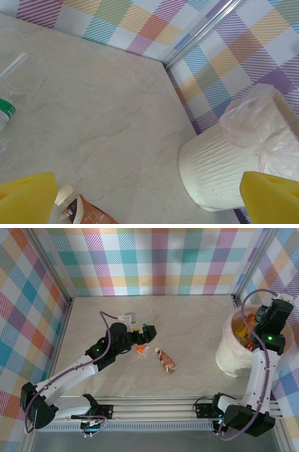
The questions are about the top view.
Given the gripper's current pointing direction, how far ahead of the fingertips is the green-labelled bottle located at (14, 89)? 227 mm along the approach axis.
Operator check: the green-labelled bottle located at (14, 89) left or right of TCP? The green-labelled bottle located at (14, 89)? left.
